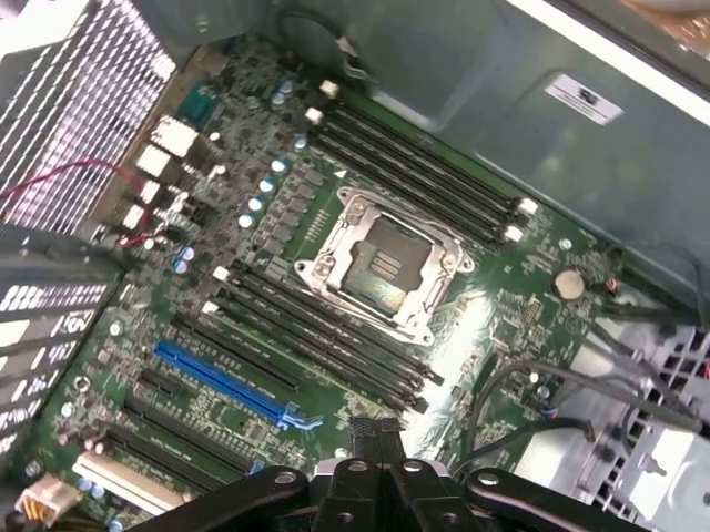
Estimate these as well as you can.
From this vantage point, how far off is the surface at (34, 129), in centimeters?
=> 17.8 centimeters
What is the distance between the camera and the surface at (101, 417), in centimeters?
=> 27.6 centimeters
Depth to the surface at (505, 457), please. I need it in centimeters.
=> 29.0 centimeters
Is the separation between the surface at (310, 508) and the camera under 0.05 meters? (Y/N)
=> N
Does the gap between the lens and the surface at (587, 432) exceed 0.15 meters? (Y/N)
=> Y
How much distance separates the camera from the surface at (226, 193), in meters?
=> 0.286 meters
